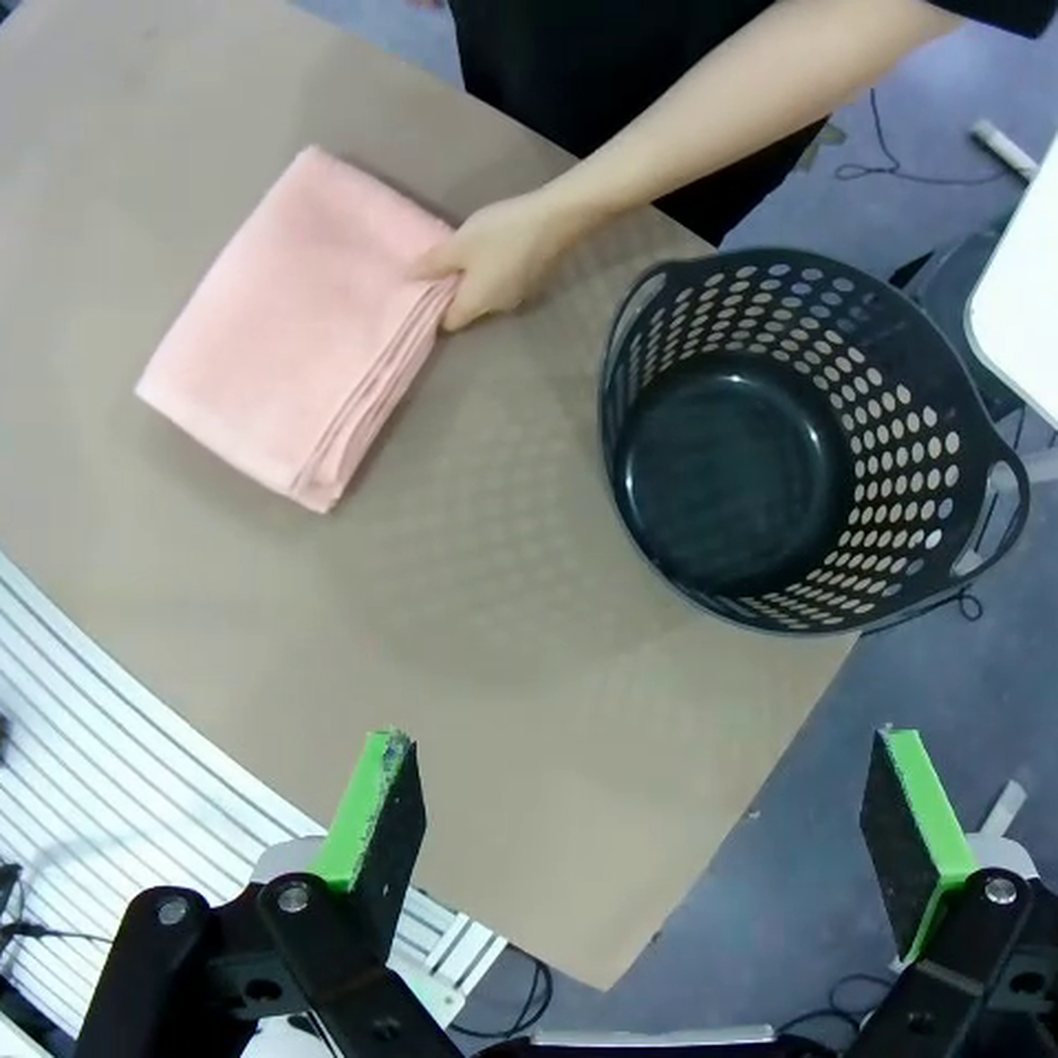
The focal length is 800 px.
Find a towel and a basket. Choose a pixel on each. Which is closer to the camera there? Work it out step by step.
Towel: pixel (300, 340), depth ≈ 58.4 cm
Basket: pixel (805, 450), depth ≈ 66.3 cm
Depths: 58.4 < 66.3
Answer: towel
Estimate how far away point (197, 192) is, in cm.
62.8
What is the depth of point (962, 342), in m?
1.19
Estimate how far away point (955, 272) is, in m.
1.20
